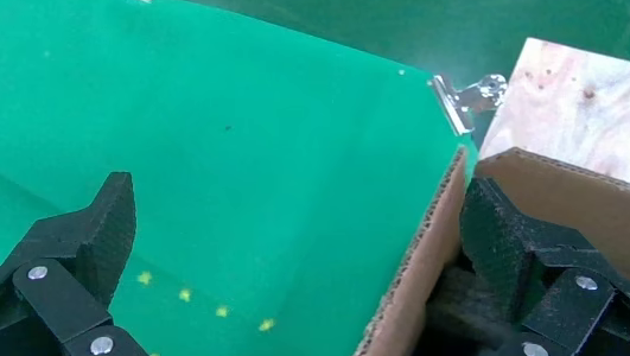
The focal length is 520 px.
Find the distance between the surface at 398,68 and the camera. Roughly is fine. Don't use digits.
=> Twenty-three inches
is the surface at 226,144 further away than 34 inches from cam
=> Nope
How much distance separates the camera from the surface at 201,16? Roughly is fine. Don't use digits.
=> Twenty-seven inches
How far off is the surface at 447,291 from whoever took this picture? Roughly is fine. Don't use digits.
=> Seventeen inches
